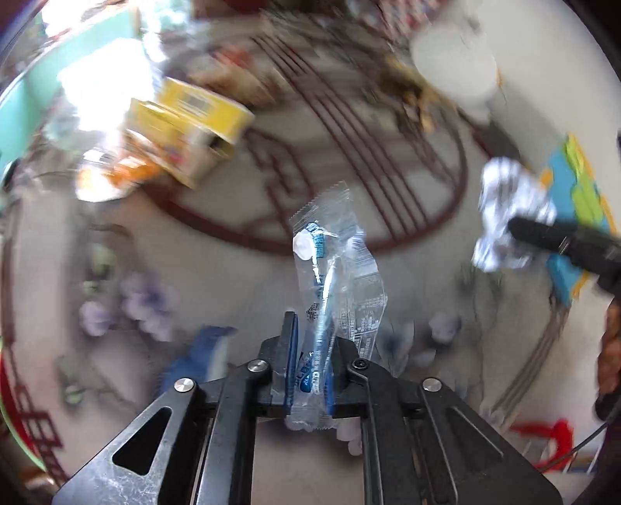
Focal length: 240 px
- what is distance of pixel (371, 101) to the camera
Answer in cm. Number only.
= 23.9
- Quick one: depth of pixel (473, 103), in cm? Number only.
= 27.1
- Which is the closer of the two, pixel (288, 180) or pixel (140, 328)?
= pixel (140, 328)
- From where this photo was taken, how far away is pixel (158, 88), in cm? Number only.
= 19.5
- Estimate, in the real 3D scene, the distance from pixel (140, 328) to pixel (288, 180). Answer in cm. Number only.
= 15.1
